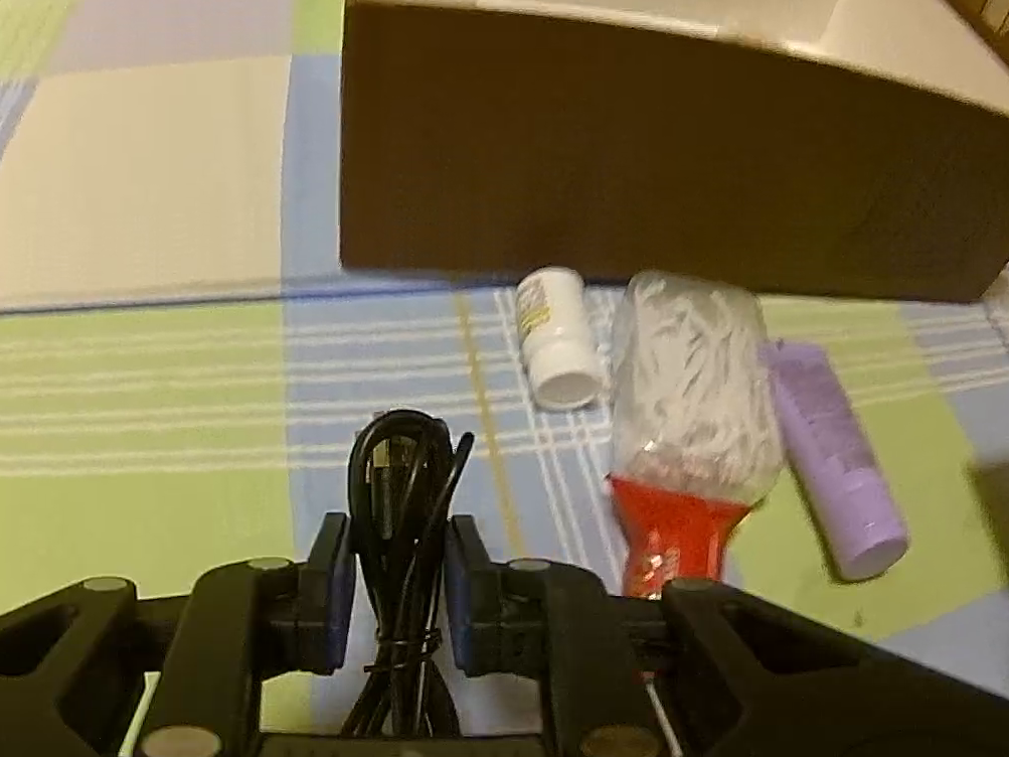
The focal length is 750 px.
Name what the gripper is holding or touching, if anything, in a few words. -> a bundled black cable
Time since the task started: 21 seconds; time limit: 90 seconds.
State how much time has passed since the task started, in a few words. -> 21 seconds
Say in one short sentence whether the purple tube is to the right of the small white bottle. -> Yes, the purple tube is to the right of the small white bottle.
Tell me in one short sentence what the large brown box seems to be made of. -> The box seems to be made of cardboard.
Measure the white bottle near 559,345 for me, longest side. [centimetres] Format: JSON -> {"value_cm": 5.4}
